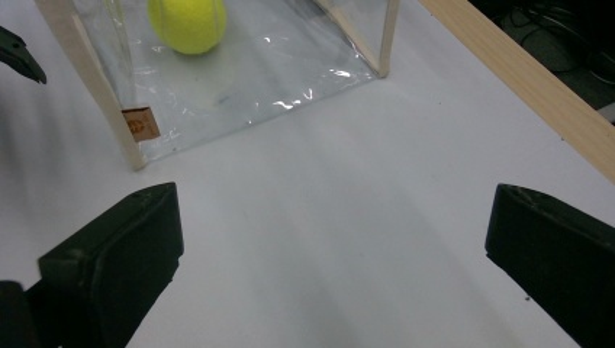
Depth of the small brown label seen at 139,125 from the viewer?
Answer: approximately 218 mm
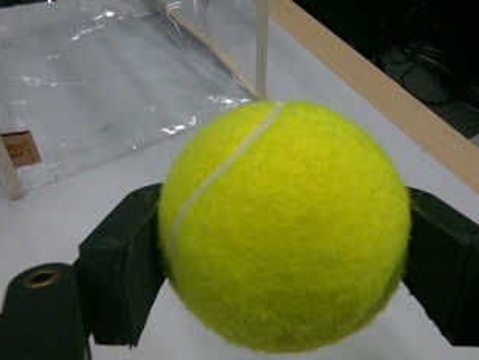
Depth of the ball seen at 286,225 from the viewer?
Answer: approximately 67 mm
